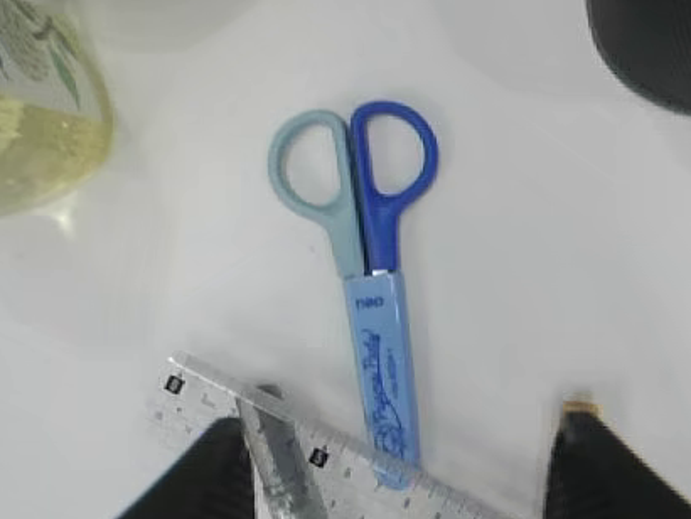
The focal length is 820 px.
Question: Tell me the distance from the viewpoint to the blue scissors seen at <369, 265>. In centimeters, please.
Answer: about 26.2 centimeters

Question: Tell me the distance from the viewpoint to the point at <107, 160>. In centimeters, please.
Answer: about 27.8 centimeters

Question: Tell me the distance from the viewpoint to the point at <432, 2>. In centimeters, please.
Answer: about 26.2 centimeters

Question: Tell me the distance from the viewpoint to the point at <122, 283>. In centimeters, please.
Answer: about 27.8 centimeters

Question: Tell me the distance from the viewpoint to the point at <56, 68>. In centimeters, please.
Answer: about 24.6 centimeters

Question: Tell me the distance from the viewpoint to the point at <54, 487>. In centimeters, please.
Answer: about 28.2 centimeters

